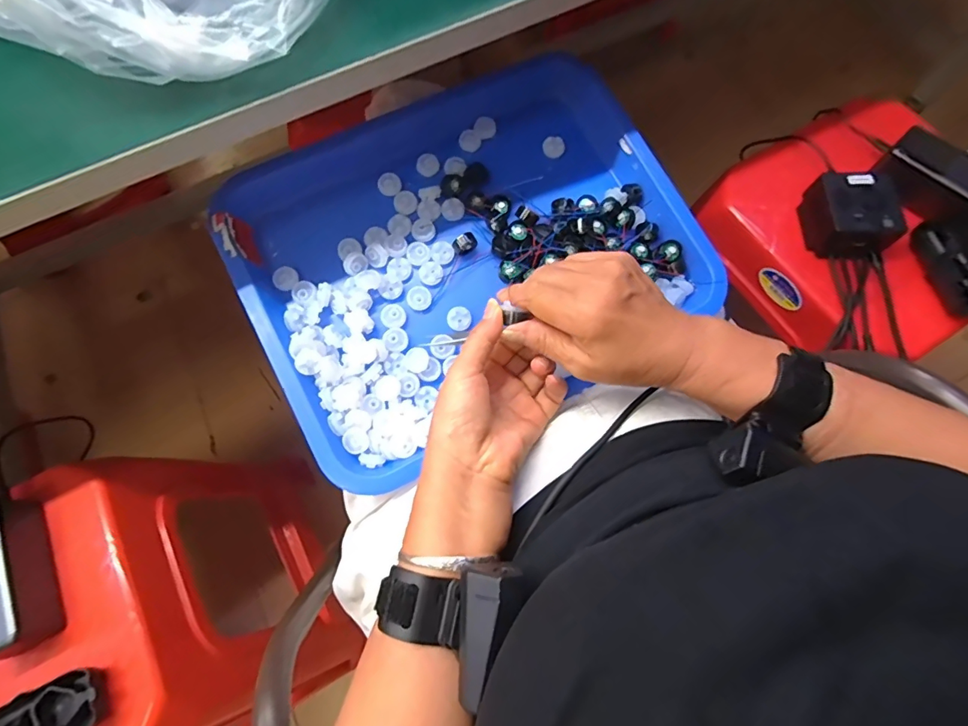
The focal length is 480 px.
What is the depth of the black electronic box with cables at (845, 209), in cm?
50.6
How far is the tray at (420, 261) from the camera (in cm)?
43.0
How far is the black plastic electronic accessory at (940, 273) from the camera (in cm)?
49.1
